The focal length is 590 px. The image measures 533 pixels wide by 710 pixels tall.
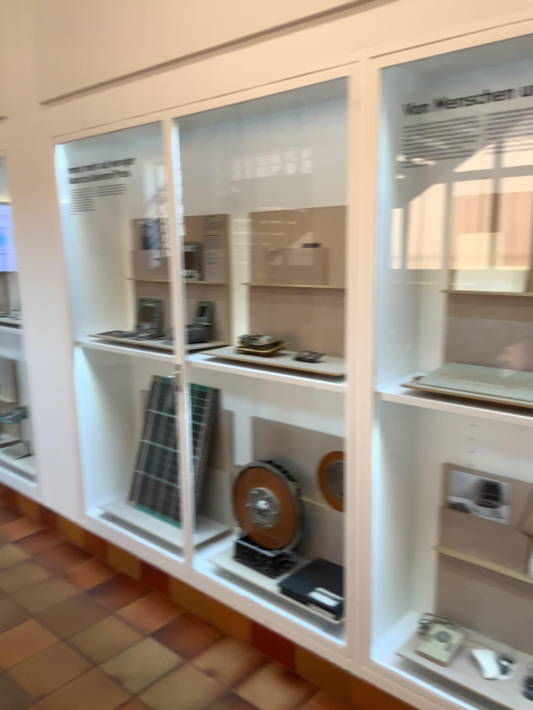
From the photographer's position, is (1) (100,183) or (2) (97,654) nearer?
(2) (97,654)

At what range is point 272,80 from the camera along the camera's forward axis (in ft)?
6.32

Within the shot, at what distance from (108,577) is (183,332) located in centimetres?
127

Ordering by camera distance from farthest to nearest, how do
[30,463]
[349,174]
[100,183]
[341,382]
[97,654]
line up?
1. [30,463]
2. [100,183]
3. [97,654]
4. [341,382]
5. [349,174]

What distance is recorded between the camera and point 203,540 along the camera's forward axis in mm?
2836

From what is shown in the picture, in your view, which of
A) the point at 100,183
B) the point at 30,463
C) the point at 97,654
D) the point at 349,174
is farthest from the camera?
the point at 30,463

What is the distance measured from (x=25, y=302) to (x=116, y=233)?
0.64m

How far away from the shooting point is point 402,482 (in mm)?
2240

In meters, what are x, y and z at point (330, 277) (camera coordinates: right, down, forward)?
(0.25, -0.27, 2.29)

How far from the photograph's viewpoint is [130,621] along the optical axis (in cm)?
258

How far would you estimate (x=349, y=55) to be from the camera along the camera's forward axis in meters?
1.74

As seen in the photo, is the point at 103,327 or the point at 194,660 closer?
the point at 194,660

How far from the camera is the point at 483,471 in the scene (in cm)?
204

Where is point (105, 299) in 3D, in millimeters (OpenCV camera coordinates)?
(-884, -264, 3258)

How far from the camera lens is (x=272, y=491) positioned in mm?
2549

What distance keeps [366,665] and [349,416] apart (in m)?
0.89

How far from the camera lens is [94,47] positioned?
2.45 meters

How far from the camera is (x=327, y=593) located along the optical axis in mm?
2281

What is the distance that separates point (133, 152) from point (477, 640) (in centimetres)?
266

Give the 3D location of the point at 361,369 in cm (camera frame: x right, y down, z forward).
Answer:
(30, 7, 187)

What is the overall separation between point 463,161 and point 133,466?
2250 millimetres

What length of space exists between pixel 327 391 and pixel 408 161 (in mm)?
858

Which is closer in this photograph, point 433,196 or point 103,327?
point 433,196
